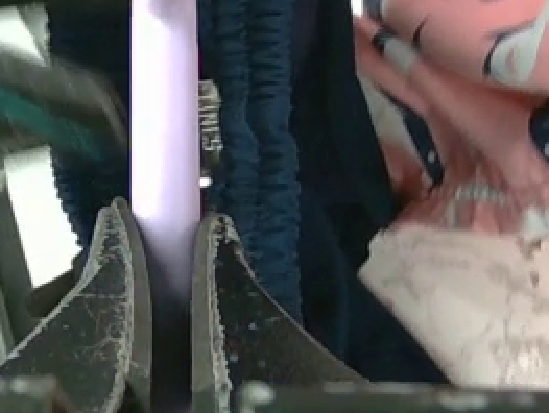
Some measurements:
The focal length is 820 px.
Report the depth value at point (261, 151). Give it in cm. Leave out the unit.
18.3
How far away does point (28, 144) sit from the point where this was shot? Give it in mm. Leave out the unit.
155
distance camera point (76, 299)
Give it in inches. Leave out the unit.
4.0
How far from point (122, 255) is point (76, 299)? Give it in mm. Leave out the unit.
17
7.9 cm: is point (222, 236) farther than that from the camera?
yes
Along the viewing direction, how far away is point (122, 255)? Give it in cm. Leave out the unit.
11.9
